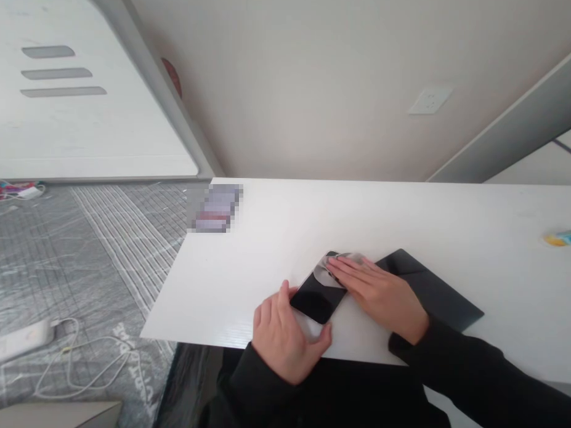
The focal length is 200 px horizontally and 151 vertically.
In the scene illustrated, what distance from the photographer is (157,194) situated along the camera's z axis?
734 mm

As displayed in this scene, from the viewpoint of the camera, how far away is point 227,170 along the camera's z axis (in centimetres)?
85.4

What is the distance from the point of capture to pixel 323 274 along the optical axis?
32.8 cm

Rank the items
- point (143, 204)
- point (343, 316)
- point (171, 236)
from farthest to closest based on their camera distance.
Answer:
point (143, 204), point (171, 236), point (343, 316)

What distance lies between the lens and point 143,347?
428 mm

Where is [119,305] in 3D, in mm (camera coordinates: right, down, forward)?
(-432, 316, 489)

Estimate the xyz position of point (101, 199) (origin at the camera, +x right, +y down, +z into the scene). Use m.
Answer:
(-0.720, -0.076, 0.741)

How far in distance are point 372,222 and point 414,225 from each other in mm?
84

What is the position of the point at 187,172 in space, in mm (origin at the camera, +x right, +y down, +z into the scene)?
(-380, -214, 743)

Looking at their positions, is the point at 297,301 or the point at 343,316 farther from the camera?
the point at 297,301

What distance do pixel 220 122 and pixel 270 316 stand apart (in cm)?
77.1

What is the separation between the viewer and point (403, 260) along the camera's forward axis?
0.357m

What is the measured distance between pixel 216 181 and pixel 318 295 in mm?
566

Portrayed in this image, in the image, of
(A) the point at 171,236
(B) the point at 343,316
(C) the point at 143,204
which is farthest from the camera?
(C) the point at 143,204

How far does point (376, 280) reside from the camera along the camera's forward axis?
0.943ft

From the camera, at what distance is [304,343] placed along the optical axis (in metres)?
0.260

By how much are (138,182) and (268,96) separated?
0.661m

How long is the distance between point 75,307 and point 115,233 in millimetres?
280

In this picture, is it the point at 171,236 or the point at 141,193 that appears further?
the point at 141,193

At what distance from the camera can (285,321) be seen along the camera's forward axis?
0.265m

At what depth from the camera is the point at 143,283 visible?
523mm

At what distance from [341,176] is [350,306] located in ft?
2.502

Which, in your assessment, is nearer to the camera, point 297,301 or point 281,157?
point 297,301
